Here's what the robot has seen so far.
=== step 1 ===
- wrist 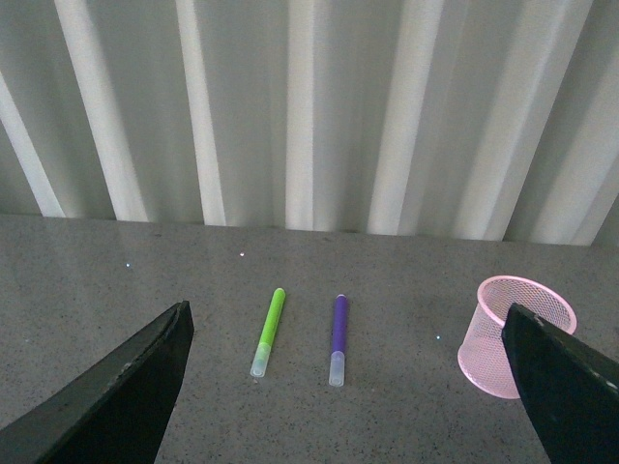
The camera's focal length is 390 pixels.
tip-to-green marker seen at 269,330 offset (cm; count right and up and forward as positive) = (-5.5, -25.3, +26.2)
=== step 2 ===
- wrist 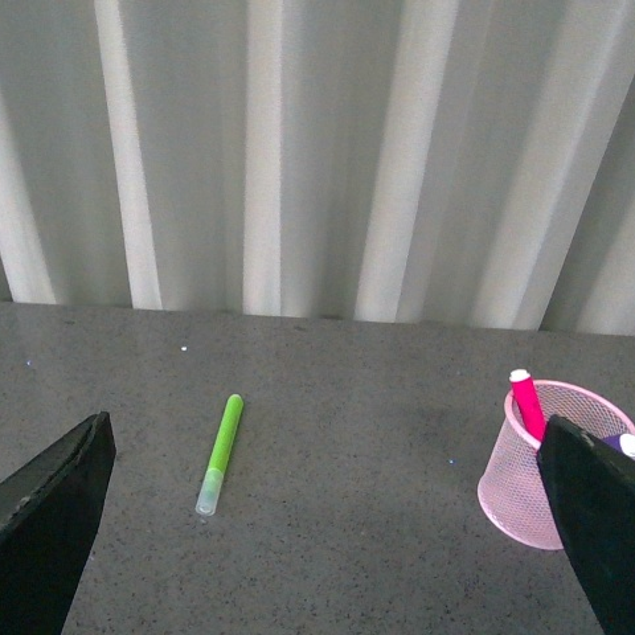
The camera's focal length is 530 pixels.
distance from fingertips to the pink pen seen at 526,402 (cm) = 31.1
